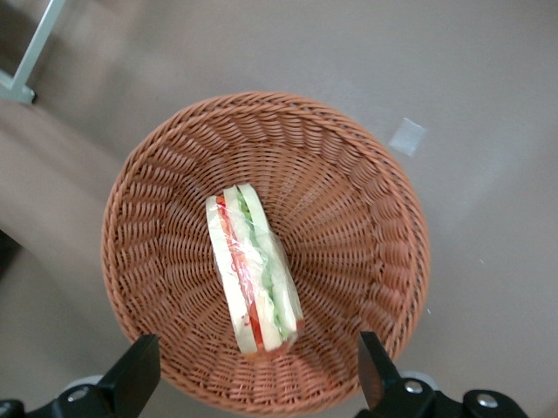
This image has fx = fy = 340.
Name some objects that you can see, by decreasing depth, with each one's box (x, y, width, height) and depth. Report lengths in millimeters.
1. brown wicker basket: [102, 92, 327, 323], 332 mm
2. white tape piece: [389, 118, 38, 39], 328 mm
3. wrapped sandwich: [206, 185, 97, 172], 242 mm

